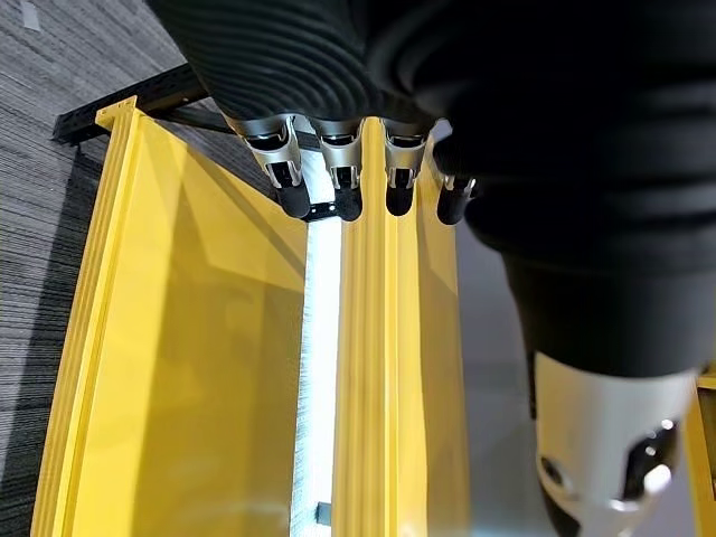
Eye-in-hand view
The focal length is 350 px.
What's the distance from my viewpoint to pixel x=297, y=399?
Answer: 67.9 centimetres or so.
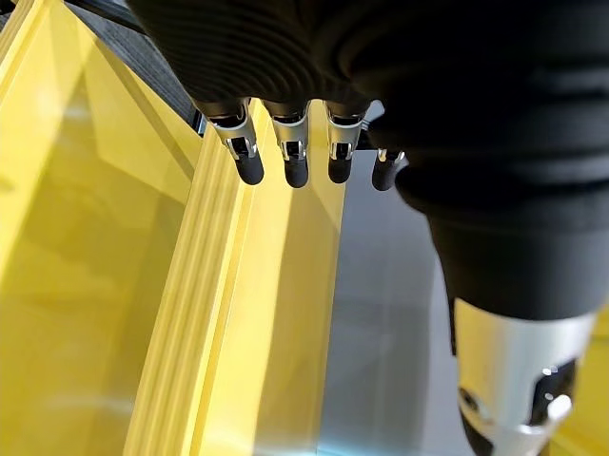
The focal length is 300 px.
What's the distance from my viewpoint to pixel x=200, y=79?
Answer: 8.6 centimetres or so.
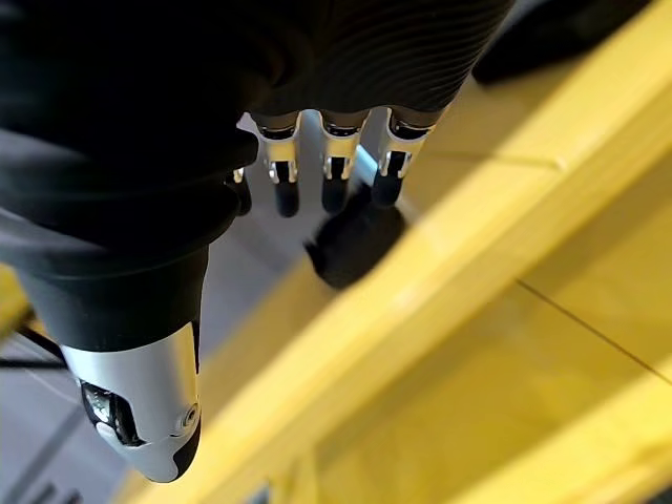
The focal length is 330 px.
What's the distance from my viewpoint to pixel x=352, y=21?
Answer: 6.5 centimetres or so.
